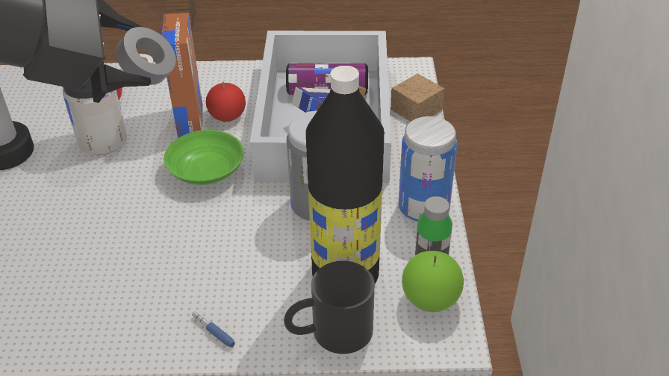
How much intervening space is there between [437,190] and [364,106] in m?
0.250

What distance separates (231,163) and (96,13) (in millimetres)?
458

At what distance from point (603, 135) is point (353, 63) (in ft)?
1.361

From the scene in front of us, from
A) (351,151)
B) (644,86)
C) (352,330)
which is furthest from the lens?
(644,86)

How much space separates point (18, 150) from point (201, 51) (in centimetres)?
171.5

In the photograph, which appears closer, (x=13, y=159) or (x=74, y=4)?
(x=74, y=4)

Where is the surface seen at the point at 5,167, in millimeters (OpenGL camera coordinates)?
(-495, 31, -1198)

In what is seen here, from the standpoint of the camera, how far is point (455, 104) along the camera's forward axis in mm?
2601

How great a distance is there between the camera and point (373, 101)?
1316mm

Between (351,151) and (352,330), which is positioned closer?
(351,151)

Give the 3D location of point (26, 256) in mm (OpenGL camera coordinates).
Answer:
(-415, -92, -1072)

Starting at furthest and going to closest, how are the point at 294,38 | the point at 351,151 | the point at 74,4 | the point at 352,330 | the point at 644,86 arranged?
the point at 294,38 → the point at 644,86 → the point at 352,330 → the point at 351,151 → the point at 74,4

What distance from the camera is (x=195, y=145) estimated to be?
1220 millimetres

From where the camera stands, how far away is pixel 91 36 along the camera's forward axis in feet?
2.449

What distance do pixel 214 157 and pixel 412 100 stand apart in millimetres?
321

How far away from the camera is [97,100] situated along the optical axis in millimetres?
758

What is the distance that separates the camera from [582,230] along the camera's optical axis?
137.0 cm

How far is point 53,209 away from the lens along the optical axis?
1139mm

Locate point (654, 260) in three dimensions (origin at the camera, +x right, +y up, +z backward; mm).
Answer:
(428, -97, -1066)

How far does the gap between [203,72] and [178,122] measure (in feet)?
0.625

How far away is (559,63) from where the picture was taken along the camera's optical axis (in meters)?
2.770

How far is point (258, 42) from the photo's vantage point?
2890mm
